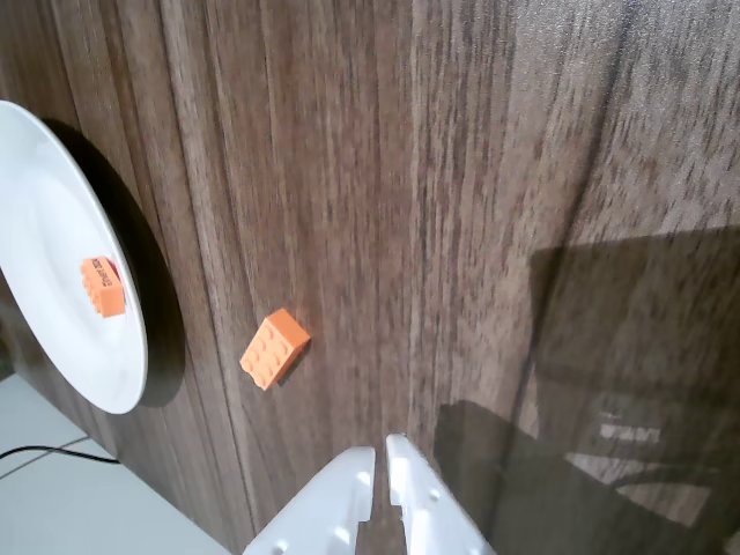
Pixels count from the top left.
Which is nearer to us in this shot, the plate at (46, 208) or the lego block at (275, 348)?
(a) the plate
(b) the lego block
=> b
quick q: pixel (547, 283) under 60 mm from the cam?
(a) Yes
(b) No
=> b
In this picture, how far from the camera is pixel (230, 36)?
(a) 255 mm
(b) 37 mm
(c) 133 mm
(d) 70 mm
=> c
does pixel (301, 293) sit further than 290 mm away from the lens
(a) Yes
(b) No
=> b
I'm checking: pixel (612, 389) further than 70 mm from the camera?
(a) Yes
(b) No
=> a
